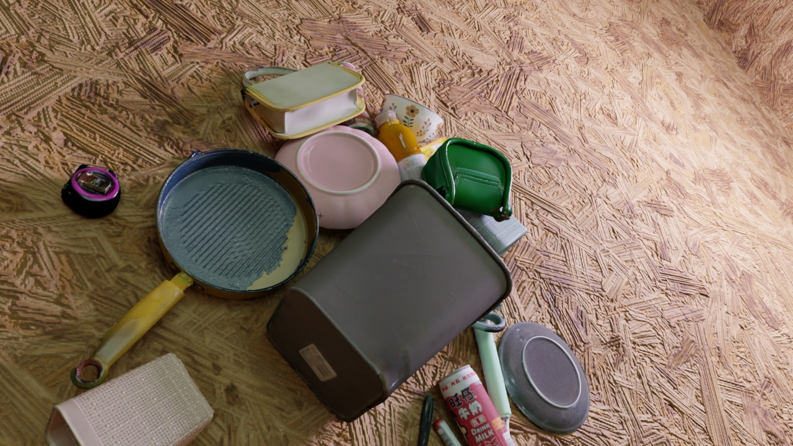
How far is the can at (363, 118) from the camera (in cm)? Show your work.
Opposite edges: (343, 61), (364, 131)
Physical size parallel to the image plane ≈ 12.4 cm
Apparent size = √((364 - 343)² + (131 - 61)²) = 73 px
Focal length ≈ 570 px
Distance from the camera = focal length × physical size / apparent size = 570 × 12.4 / 73 = 96.8 cm
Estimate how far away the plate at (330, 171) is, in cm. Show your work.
Opposite edges: (295, 139), (354, 228)
Physical size parallel to the image plane ≈ 15.6 cm
Apparent size = √((354 - 295)² + (228 - 139)²) = 107 px
Distance from the camera = focal length × physical size / apparent size = 570 × 15.6 / 107 = 83.1 cm
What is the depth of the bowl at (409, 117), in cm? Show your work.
Opposite edges: (385, 94), (435, 135)
Physical size parallel to the image plane ≈ 11.3 cm
Apparent size = √((435 - 385)² + (135 - 94)²) = 65 px
Distance from the camera = focal length × physical size / apparent size = 570 × 11.3 / 65 = 99.1 cm
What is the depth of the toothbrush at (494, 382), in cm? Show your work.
Opposite edges: (486, 318), (509, 432)
Physical size parallel to the image plane ≈ 16.3 cm
Apparent size = √((509 - 486)² + (432 - 318)²) = 116 px
Distance from the camera = focal length × physical size / apparent size = 570 × 16.3 / 116 = 80.1 cm
